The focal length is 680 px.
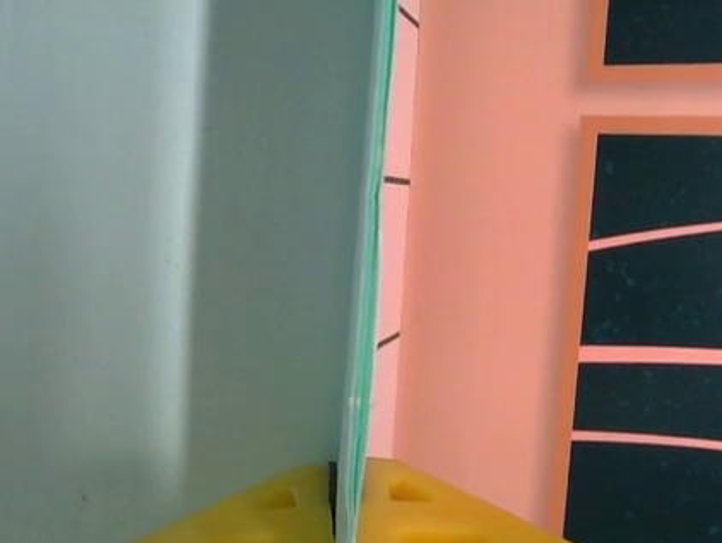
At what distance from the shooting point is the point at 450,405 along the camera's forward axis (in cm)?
48.4

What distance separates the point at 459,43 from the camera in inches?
18.18

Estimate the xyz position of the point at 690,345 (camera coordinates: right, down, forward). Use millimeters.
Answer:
(206, 46, 433)

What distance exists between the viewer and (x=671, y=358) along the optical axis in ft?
1.434

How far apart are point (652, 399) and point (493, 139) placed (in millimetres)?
198

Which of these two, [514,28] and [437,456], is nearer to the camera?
[514,28]

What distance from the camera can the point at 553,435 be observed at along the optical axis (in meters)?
0.464

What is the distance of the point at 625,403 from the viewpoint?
44.8cm

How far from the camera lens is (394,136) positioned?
16.17 inches

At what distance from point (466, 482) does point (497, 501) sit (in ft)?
0.079

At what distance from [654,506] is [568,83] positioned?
0.279 metres

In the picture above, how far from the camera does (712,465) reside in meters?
0.434

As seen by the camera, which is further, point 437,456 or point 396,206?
point 437,456

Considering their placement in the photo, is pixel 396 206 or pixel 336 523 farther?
pixel 396 206

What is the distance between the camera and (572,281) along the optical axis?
452 millimetres

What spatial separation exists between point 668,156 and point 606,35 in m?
0.087

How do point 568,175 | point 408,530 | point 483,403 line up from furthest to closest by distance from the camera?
point 483,403
point 568,175
point 408,530

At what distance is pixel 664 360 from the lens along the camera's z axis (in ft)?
1.438

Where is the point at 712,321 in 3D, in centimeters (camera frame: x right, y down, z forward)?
(21.7, 3.1, 42.7)

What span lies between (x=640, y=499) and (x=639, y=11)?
1.024ft

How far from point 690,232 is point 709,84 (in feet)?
0.296

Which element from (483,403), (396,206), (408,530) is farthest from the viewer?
(483,403)

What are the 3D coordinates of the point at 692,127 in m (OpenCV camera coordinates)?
(0.204, -0.089, 0.422)
